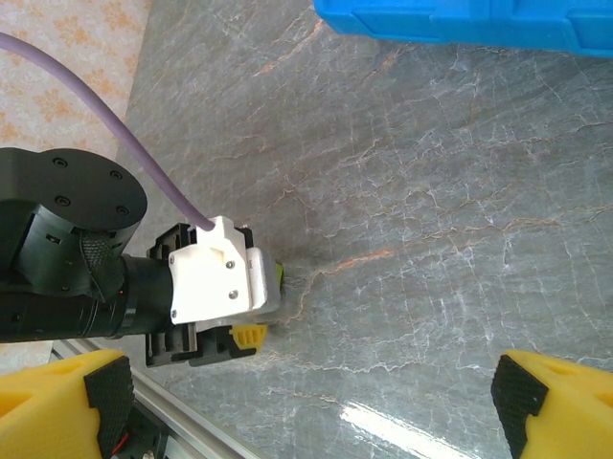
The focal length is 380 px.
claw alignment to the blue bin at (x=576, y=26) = right 0.139 meters and up 0.082 meters
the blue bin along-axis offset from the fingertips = 0.153 meters
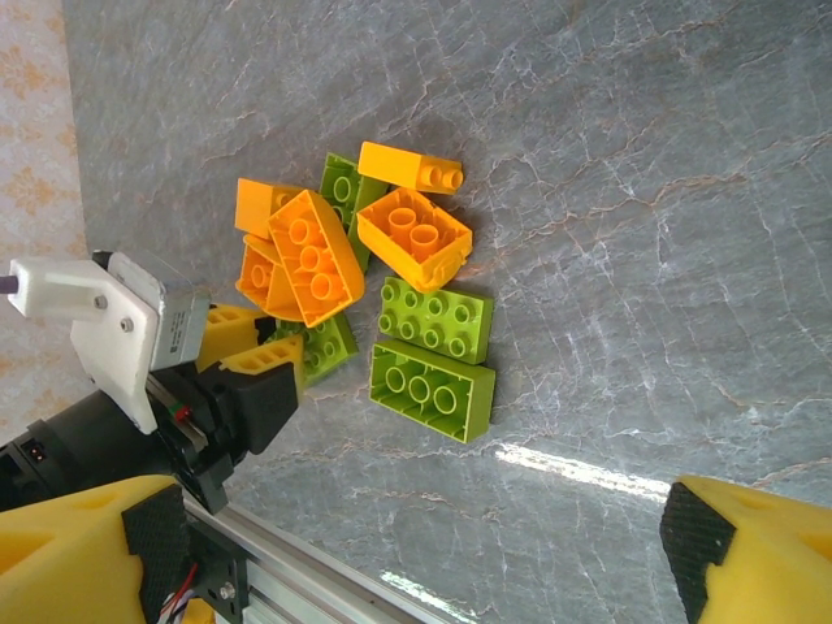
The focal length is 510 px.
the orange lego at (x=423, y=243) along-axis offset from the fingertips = 0.161 meters
